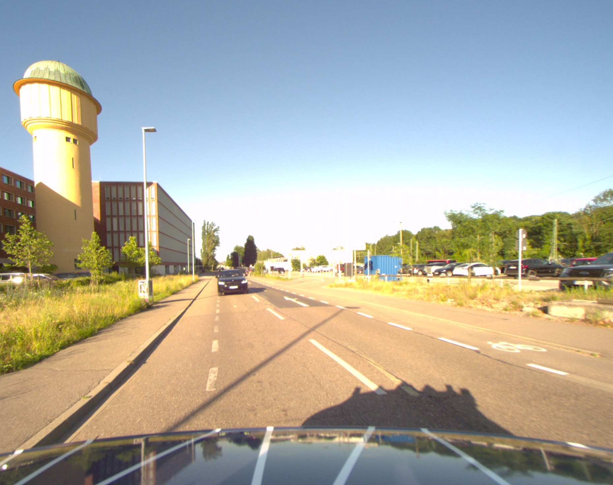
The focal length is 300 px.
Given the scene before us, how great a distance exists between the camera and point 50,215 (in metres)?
45.9

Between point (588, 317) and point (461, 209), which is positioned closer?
point (588, 317)

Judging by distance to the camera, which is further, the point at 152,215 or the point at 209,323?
the point at 152,215

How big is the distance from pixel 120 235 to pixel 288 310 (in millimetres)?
63517

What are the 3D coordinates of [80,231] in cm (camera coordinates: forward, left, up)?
(4823, 3925, 200)

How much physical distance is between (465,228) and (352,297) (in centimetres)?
629

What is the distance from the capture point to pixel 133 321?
9667 millimetres

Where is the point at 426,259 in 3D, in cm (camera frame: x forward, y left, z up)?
(8017, -2974, -466)

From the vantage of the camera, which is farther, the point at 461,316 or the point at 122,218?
the point at 122,218

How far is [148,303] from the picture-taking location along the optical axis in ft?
40.6

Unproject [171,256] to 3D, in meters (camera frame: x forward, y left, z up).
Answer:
(75.16, 35.55, -3.71)

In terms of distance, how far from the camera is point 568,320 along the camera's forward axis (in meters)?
8.69

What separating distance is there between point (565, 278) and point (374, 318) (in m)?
7.48

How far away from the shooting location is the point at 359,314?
11.1 metres

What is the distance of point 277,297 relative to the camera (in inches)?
687

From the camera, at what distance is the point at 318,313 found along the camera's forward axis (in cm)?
1132

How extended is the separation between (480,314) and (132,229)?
68138mm

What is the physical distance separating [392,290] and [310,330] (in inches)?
416

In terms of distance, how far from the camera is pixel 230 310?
12.5 meters

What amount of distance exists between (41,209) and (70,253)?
332 inches

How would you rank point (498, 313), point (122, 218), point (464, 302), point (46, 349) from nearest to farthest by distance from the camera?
point (46, 349) → point (498, 313) → point (464, 302) → point (122, 218)

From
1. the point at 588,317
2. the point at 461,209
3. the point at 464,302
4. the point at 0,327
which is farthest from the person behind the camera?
the point at 461,209

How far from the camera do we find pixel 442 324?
926cm
